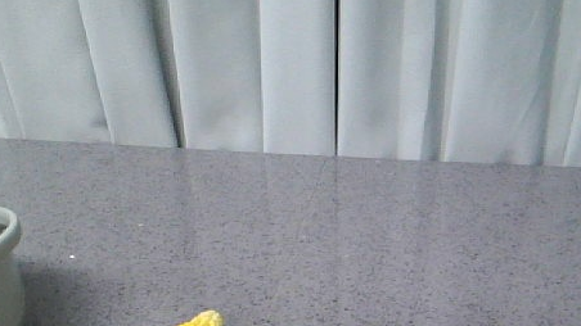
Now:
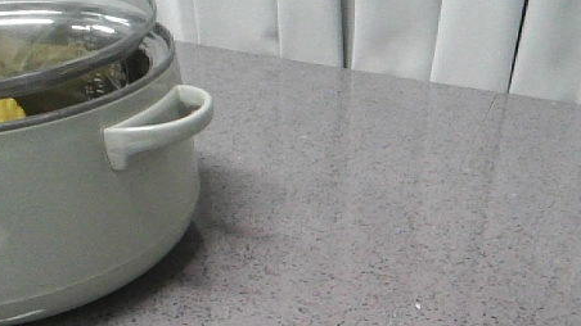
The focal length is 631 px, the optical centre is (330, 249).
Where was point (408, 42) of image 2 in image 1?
[236, 118]
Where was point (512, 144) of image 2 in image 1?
[342, 205]
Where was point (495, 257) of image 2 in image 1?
[333, 320]
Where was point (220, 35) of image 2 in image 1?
[46, 127]
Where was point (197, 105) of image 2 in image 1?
[4, 225]
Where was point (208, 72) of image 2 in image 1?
[36, 168]
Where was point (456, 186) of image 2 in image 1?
[294, 255]
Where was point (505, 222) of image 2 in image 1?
[340, 284]
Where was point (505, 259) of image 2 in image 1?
[342, 321]
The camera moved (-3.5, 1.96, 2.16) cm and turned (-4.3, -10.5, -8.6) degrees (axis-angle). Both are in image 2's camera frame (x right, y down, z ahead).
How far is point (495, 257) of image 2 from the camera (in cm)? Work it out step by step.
In image 1: (333, 320)
Lens distortion: small
With the camera's turn undone = (333, 320) rotated by (4.3, 10.5, 8.6) degrees = (442, 282)
Disparity in x = 442 - 495 = -53 px
Pixels from centre = 442 - 330 = 112 px
Depth = (focal length * move right - pixels from centre * move ahead) / disparity = (631 * (-3.5) - 112 * 2.16) / (-53) = (-2208.5 - 241.92) / (-53) = -2450.42 / (-53) = 46.2 cm
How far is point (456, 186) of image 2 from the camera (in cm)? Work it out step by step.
In image 1: (294, 255)
Lens distortion: small
With the camera's turn undone = (294, 255) rotated by (4.3, 10.5, 8.6) degrees = (413, 211)
Disparity in x = 413 - 456 = -43 px
Pixels from centre = 413 - 330 = 83 px
Depth = (focal length * move right - pixels from centre * move ahead) / disparity = (631 * (-3.5) - 83 * 2.16) / (-43) = (-2208.5 - 179.28) / (-43) = -2387.78 / (-43) = 55.5 cm
